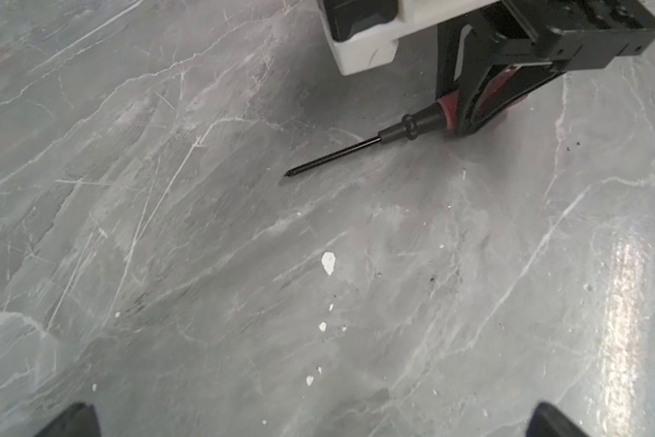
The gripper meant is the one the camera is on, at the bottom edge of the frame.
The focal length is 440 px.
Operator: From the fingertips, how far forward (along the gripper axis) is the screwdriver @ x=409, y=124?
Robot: 20.7 cm
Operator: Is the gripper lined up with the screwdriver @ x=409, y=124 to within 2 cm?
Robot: no
